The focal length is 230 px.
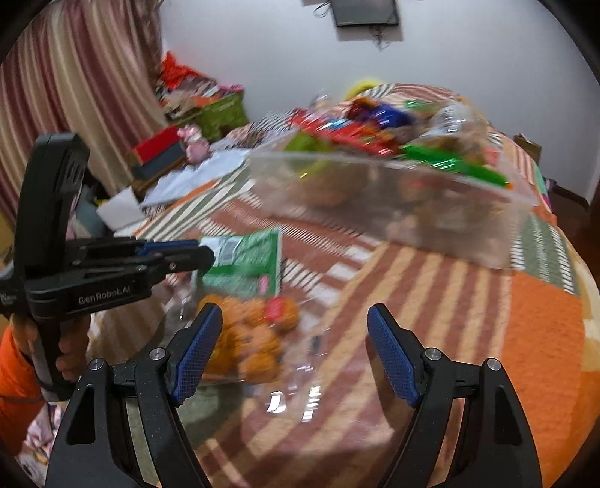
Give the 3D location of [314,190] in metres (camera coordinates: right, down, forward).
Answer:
(0.018, -0.051, 0.199)

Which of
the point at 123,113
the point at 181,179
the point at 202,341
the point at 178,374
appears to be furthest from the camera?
the point at 123,113

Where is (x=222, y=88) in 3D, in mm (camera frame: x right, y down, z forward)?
(-566, -1290, 1484)

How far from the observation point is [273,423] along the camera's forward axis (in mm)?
99

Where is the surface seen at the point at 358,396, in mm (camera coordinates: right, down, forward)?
(35, 79, 102)

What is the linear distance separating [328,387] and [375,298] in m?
0.068

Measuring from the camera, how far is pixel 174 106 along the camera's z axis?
1.328 m

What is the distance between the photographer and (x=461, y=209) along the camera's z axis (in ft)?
0.436

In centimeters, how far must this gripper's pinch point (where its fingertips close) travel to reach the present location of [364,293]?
5.4

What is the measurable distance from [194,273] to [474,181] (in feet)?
0.762

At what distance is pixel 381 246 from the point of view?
185 millimetres

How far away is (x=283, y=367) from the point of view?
0.125 m

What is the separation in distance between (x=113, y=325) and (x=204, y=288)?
125mm

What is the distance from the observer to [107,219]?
636 mm

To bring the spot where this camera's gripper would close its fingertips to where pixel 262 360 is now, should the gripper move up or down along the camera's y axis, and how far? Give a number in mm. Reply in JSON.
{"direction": "down", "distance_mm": 25}

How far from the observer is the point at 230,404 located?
11.1 cm

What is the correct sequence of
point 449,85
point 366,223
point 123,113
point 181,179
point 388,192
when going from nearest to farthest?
point 388,192 < point 366,223 < point 181,179 < point 449,85 < point 123,113

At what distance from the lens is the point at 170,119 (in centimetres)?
136.1

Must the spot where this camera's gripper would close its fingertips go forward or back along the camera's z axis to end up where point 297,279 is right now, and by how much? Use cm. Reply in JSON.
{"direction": "forward", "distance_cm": 4.7}

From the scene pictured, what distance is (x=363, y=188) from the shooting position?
171 millimetres

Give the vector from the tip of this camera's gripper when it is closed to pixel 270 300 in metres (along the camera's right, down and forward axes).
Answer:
(-0.015, -0.004, 0.015)

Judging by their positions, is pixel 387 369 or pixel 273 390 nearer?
pixel 387 369

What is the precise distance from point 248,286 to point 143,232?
0.244 m

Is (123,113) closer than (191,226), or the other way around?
(191,226)

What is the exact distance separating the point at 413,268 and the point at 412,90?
614 mm

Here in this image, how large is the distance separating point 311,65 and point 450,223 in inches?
63.45
